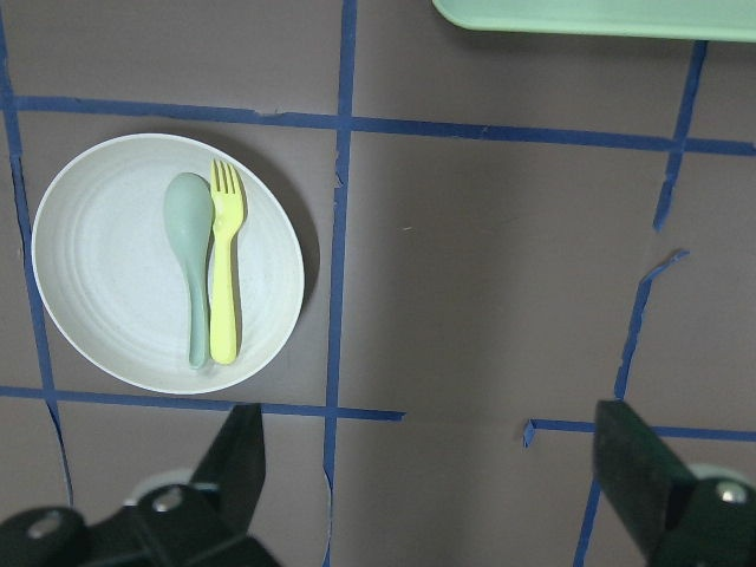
Q1. The mint-green tray at x=728, y=20 sits toward which compass direction, west or east, if this photo was taken with the camera level and looking south?
A1. West.

Q2. To reach the white plate at x=109, y=277 from the image centre, should the gripper move towards or away from the image's right edge?
A2. Away from.

Q3. Would the NumPy slice img[:, :img.shape[1] // 2] include the part of the mint-green tray at x=728, y=20?
A3. No.

